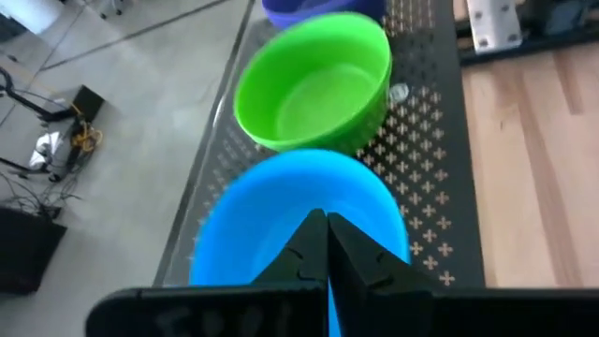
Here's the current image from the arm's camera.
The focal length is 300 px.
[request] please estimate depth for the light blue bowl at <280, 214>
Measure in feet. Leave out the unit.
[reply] 0.7
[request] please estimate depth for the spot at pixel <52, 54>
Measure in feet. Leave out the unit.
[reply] 13.5
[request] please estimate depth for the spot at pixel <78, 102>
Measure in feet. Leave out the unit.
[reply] 8.9
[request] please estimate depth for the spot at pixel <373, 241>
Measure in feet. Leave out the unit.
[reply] 0.3
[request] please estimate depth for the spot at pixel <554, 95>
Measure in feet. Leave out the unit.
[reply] 1.1
